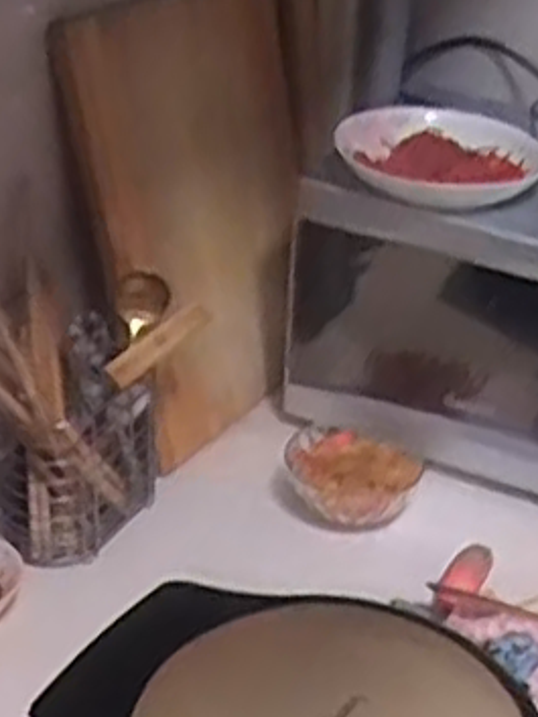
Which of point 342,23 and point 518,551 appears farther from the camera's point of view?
point 342,23

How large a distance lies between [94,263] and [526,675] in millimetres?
483

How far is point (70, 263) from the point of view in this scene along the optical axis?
37.99 inches

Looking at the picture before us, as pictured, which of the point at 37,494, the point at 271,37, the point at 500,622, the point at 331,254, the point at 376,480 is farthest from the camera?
the point at 331,254

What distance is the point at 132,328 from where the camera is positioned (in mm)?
1003

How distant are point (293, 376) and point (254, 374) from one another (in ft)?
0.137

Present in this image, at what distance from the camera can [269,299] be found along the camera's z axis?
3.840ft

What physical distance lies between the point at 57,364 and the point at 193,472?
0.182 m

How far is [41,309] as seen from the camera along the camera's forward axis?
947 mm

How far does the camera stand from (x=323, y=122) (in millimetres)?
1190

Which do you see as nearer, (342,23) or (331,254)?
(342,23)

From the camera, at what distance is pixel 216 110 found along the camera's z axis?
41.95 inches

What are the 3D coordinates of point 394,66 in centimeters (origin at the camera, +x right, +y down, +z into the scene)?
(12.5, -28.4, 115.6)

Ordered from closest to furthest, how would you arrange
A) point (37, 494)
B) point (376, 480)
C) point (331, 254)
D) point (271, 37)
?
point (37, 494), point (376, 480), point (271, 37), point (331, 254)

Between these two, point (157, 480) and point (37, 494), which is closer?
point (37, 494)

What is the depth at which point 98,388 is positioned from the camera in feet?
3.294

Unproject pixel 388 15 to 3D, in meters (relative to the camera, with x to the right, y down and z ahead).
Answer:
(0.116, -0.325, 1.131)

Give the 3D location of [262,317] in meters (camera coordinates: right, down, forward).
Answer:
(-0.005, -0.040, 1.163)

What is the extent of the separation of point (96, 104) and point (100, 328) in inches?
6.94

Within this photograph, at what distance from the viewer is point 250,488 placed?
3.479ft

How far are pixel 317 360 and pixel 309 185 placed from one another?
18.4cm

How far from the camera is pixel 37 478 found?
3.044 ft

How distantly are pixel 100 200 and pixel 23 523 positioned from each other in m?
0.270
